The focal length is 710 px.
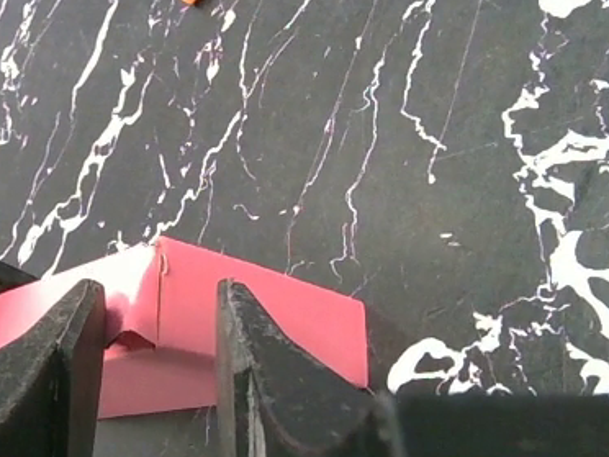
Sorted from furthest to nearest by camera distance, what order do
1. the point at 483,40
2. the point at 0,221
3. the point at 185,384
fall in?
the point at 0,221
the point at 483,40
the point at 185,384

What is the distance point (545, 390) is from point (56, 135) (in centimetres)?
26.0

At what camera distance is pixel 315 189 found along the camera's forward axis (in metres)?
0.233

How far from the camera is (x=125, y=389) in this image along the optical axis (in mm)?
195

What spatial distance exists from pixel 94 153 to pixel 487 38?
0.184 metres

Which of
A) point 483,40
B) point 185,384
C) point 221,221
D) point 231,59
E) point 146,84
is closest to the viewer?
point 185,384

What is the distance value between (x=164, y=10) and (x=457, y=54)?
0.501 feet

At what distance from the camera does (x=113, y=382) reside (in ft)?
0.618

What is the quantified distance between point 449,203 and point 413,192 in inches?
0.48

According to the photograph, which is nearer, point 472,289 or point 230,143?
point 472,289

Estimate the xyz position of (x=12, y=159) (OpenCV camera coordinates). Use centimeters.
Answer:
(-15.8, -3.7, 36.6)

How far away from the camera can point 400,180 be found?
0.215 metres

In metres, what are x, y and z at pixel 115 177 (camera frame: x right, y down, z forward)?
(-0.083, -0.022, 0.303)

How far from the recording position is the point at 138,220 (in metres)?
0.286

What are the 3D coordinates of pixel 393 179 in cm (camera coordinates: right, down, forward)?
(2.6, -1.5, 21.7)

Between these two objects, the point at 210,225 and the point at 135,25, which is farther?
the point at 135,25

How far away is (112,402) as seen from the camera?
0.710 feet

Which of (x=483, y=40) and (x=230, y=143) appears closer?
(x=483, y=40)

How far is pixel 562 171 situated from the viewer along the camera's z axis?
0.188 metres

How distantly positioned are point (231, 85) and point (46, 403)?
0.201 m

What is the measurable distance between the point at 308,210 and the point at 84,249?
4.75 inches

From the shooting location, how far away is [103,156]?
1.023 ft

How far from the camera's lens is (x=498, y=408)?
0.118 ft
